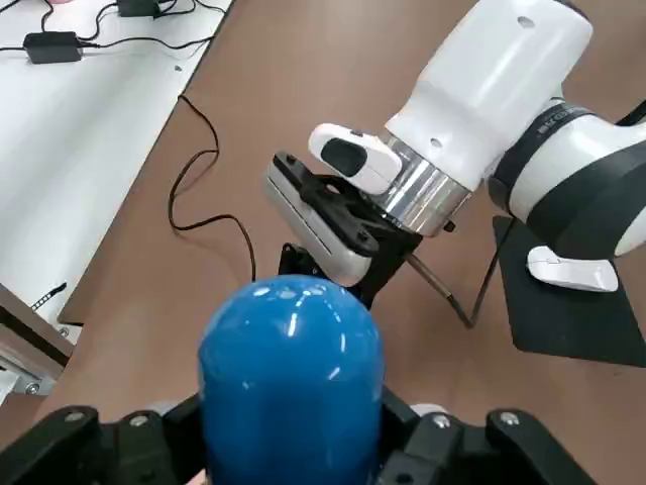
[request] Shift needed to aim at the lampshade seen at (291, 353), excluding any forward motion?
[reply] Left 0 mm / up 28 mm
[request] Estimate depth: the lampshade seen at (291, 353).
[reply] 107 mm
